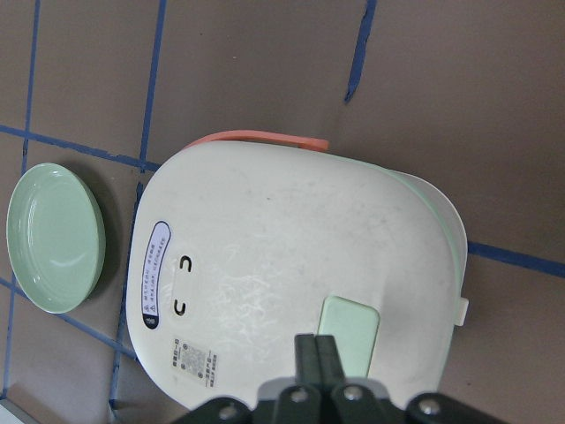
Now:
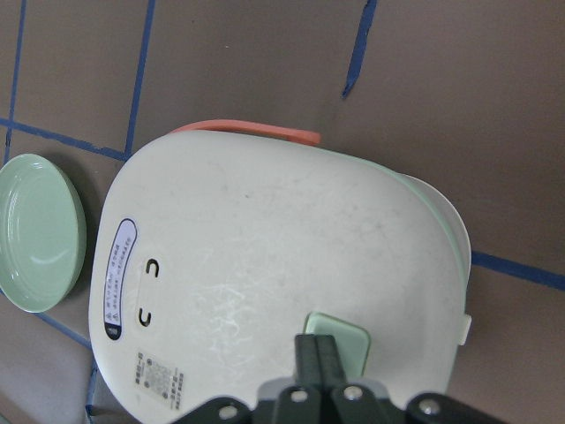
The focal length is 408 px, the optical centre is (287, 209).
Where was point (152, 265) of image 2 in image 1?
[185, 261]
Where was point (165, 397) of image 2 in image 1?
[200, 376]
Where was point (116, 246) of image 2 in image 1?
[152, 246]
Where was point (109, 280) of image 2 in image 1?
[145, 276]
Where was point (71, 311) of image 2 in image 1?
[93, 311]
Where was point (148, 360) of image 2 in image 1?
[184, 345]
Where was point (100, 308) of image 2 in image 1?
[138, 301]
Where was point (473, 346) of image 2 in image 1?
[470, 327]
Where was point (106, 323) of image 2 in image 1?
[144, 314]
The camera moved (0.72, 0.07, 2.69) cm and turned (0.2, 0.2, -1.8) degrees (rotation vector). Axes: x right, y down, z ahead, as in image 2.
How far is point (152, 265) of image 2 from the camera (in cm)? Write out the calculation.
Same point in image 1: (185, 261)
Lens distortion: small
Corrected for the turn = (185, 261) rotated by (-0.2, -0.2, 1.8) degrees = (182, 259)
Disparity in x = 182 - 152 = 30 px
Pixels from centre = 182 - 287 = -105 px
Depth = (focal length * move right - pixels from centre * move ahead) / disparity = (408 * 0.72 - (-105) * 2.69) / 30 = (293.76 - (-282.45)) / 30 = 576.21 / 30 = 19.2 cm
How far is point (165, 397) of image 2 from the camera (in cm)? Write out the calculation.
Same point in image 1: (200, 376)
Lens distortion: small
Corrected for the turn = (200, 376) rotated by (-0.2, -0.2, 1.8) degrees = (193, 375)
Disparity in x = 193 - 165 = 28 px
Pixels from centre = 193 - 287 = -94 px
Depth = (focal length * move right - pixels from centre * move ahead) / disparity = (408 * 0.72 - (-94) * 2.69) / 28 = (293.76 - (-252.86)) / 28 = 546.62 / 28 = 19.5 cm
